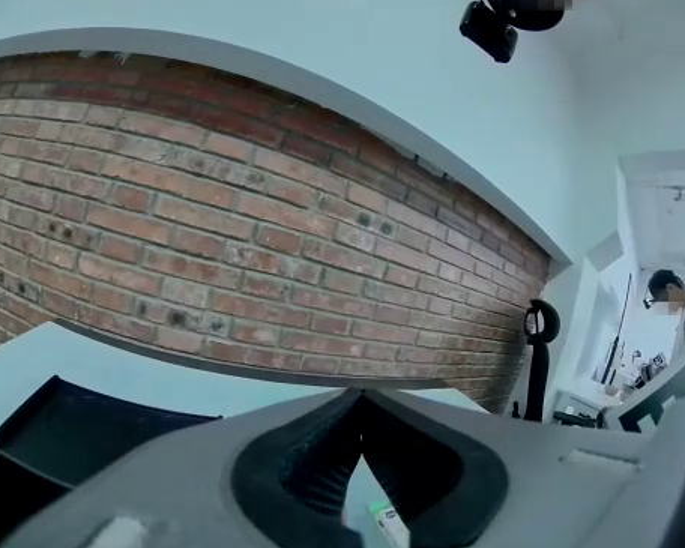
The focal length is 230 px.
measured depth of pixel 298,221:
517 millimetres
camera depth of pixel 191,185:
430 millimetres
straight-line distance pixel 350,260 to pixel 491,129:
575 millimetres
est. distance pixel 191,189 to pixel 298,221:
248 millimetres
distance from pixel 191,185 to pixel 427,242:
627 millimetres
nearer the camera, pixel 491,129 or pixel 191,189:
Pixel 191,189
